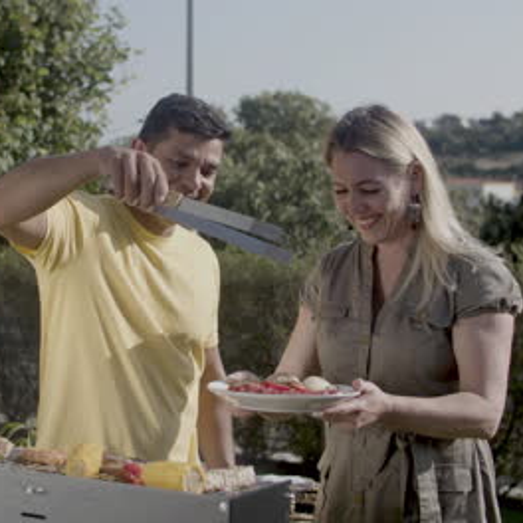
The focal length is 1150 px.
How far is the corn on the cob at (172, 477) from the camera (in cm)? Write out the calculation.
Edge pixels: (141, 471), (205, 480)
True span ≈ 10.1 cm
Span in the image = sqrt((205 - 141)^2 + (480 - 471)^2) = 65 px
Distance = focal length * true span / span in the image = 1150 * 10.1 / 65 = 178.7 cm
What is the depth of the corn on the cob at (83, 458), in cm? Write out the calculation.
Edge pixels: (65, 460), (103, 460)
True span ≈ 6.3 cm
Span in the image = 103 - 65 = 38 px
Distance = focal length * true span / span in the image = 1150 * 6.3 / 38 = 190.7 cm
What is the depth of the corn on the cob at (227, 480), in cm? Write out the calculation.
Edge pixels: (205, 481), (256, 476)
True span ≈ 8.2 cm
Span in the image = sqrt((256 - 205)^2 + (481 - 476)^2) = 51 px
Distance = focal length * true span / span in the image = 1150 * 8.2 / 51 = 184.9 cm
